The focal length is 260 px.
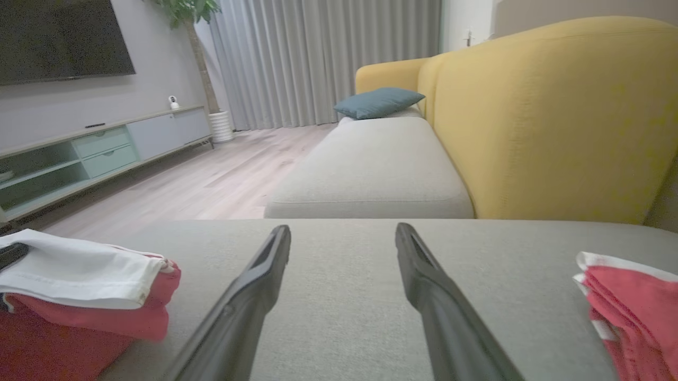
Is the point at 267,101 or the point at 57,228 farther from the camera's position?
the point at 267,101

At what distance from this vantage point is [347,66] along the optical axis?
11.214 ft

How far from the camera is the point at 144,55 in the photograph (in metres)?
2.57

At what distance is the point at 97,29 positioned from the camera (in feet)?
6.75

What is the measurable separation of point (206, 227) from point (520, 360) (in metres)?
0.56

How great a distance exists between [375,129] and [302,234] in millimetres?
956

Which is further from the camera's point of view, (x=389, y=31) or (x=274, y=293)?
(x=389, y=31)

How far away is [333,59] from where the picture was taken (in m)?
3.40

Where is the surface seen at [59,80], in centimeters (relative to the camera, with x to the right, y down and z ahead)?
(-215.4, -101.1, 187.2)

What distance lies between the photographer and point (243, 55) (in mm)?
3571

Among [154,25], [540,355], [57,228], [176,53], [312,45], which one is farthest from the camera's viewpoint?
[312,45]

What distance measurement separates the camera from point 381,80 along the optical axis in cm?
263.4

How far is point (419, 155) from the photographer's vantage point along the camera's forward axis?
86.2 centimetres

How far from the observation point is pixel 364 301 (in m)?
0.31

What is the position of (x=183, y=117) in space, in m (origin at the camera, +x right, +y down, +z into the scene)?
(-1.616, -0.982, 2.661)

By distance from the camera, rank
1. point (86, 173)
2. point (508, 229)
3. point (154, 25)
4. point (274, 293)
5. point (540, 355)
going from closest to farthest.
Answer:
1. point (274, 293)
2. point (540, 355)
3. point (508, 229)
4. point (86, 173)
5. point (154, 25)

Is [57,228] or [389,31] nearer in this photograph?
[57,228]

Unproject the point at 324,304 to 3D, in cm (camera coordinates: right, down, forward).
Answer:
(-1.8, 11.0, 31.0)

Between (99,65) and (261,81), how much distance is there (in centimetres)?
194.9

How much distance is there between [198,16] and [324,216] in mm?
3470

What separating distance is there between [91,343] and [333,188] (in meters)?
0.56

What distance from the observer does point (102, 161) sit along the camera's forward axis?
1.93m

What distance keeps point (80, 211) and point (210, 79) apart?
2231 millimetres
